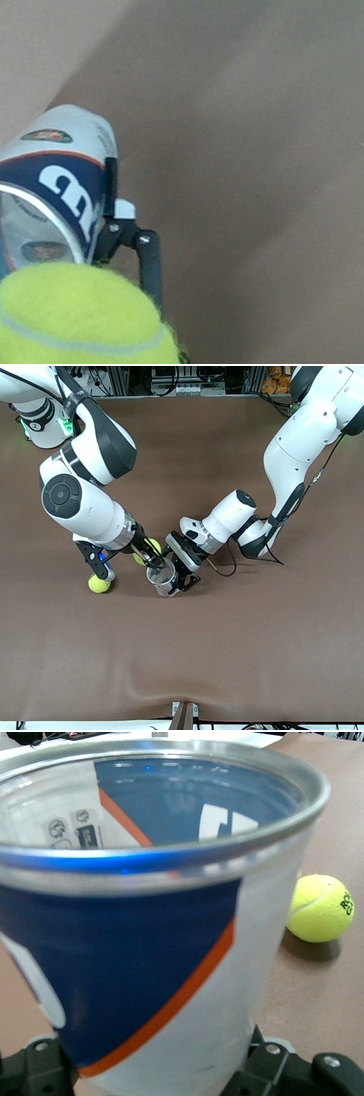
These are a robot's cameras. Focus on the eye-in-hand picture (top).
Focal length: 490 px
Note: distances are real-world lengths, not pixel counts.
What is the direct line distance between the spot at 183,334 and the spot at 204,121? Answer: roughly 19.5 cm
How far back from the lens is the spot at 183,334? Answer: It's roughly 44.5 cm from the lens.
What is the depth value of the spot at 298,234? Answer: It's about 42.3 cm away.
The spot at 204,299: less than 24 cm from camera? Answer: No.
